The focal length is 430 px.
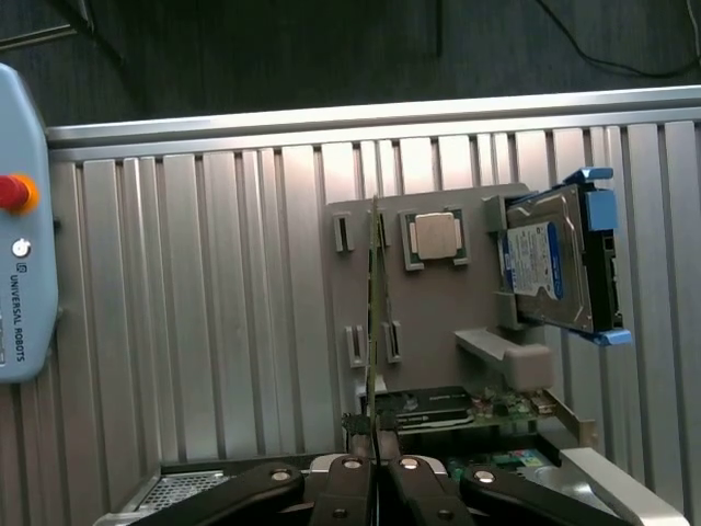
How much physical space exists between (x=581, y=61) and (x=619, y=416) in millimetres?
1260

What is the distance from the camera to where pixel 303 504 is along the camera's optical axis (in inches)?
3.81

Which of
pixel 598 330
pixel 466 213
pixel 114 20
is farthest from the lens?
pixel 114 20

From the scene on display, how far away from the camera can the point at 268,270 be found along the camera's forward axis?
1.417 feet

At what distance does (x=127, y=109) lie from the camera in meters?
1.261

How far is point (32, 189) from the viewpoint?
391 millimetres

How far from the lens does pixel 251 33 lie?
1.277 metres

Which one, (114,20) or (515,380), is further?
(114,20)

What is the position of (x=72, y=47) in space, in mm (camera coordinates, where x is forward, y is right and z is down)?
(1260, -818, -651)

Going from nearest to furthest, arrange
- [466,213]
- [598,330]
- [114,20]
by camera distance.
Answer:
[598,330], [466,213], [114,20]

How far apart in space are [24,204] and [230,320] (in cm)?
21.4

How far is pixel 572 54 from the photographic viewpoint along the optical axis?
4.333ft

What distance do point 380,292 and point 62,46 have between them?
1.386 metres

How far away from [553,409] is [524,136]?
267 mm

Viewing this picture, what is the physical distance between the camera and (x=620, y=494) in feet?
1.010

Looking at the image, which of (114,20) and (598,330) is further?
(114,20)

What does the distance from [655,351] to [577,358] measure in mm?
84

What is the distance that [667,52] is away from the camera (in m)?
1.335

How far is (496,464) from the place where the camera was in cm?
39.9

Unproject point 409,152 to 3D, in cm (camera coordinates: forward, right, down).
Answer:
(43.8, 6.0, -11.7)

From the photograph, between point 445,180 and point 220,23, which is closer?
point 445,180

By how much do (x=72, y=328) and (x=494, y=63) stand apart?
4.356 feet

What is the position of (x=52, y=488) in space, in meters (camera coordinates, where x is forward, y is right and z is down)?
(0.424, -0.296, 0.219)
